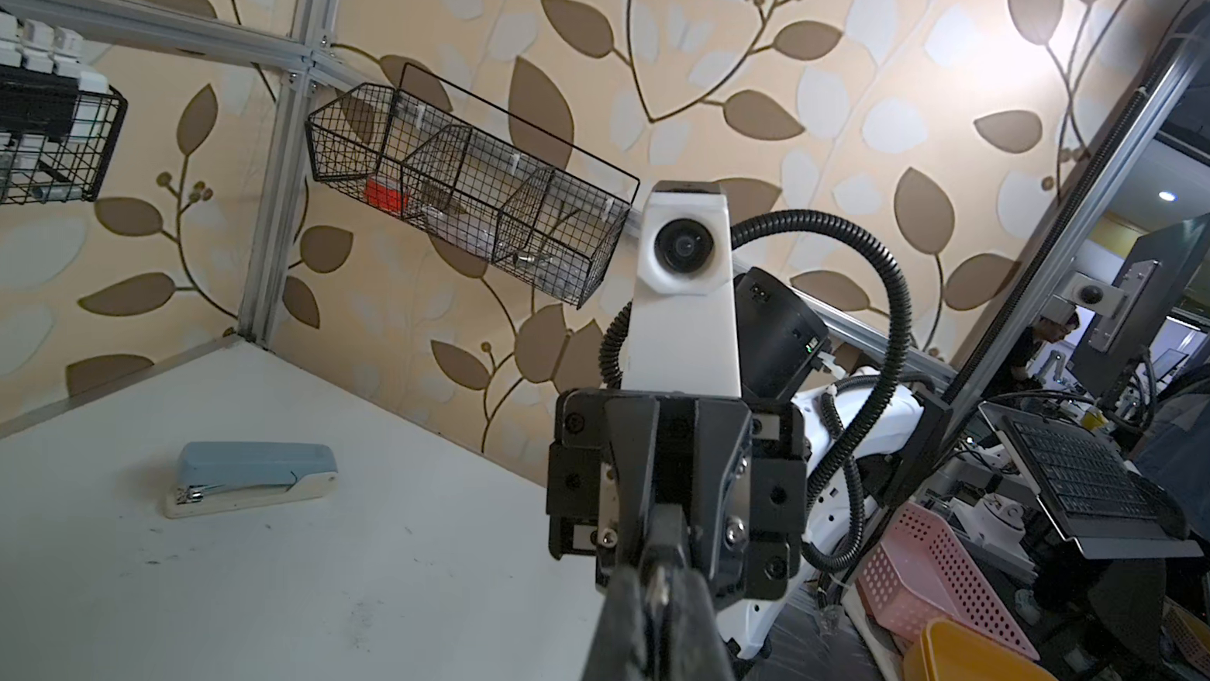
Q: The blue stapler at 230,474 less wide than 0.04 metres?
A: No.
